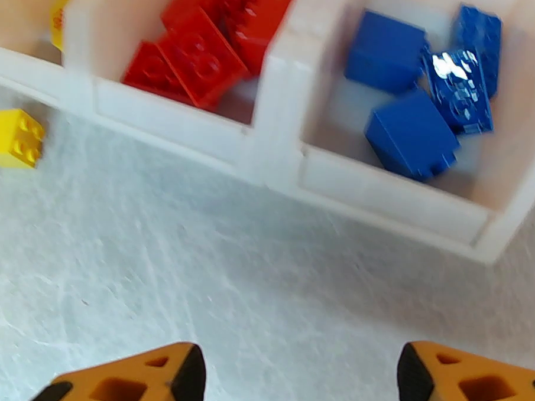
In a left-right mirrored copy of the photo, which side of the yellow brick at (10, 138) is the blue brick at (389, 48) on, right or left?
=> left
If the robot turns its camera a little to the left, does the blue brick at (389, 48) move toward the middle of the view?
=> no
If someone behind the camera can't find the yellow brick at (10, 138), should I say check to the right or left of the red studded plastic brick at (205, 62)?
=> left
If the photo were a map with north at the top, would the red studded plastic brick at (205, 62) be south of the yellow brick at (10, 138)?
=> no
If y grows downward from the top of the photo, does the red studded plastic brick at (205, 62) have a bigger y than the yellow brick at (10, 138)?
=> no
